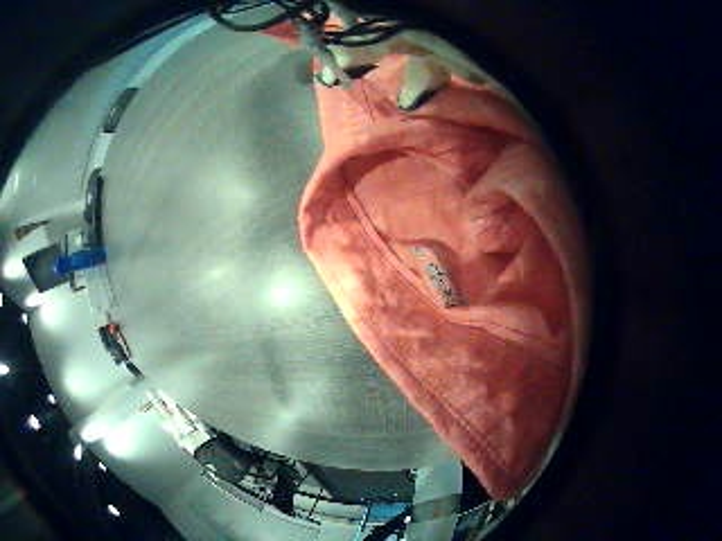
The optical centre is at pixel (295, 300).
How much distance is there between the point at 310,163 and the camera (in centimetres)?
8.2

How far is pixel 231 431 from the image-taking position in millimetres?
269

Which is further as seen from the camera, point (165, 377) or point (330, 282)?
point (165, 377)

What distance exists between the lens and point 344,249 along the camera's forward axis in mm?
94

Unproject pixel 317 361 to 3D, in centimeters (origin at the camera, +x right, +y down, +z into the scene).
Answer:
(1.8, 4.7, 12.5)

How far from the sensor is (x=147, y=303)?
0.244 meters

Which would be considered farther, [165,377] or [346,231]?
[165,377]

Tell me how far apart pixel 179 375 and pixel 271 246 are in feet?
1.079

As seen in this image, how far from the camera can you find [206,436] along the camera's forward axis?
0.958 metres

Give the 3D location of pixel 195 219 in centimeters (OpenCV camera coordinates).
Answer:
(-9.1, -7.5, 13.3)

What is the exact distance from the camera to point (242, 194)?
10.7 centimetres

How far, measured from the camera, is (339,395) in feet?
0.415

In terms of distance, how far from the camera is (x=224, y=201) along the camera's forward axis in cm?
11.4

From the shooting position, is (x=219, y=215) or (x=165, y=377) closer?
(x=219, y=215)

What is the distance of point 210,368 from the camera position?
0.661 ft

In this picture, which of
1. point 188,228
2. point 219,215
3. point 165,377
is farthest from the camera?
point 165,377

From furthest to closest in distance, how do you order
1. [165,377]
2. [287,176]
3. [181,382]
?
[165,377] → [181,382] → [287,176]

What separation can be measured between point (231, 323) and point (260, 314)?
0.039m

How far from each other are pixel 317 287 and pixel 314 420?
0.140 meters

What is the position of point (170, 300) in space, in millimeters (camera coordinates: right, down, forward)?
(-166, 1, 196)

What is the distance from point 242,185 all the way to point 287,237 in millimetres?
54

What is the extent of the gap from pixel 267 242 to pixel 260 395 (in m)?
0.161

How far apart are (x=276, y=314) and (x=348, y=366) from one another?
6.6 cm
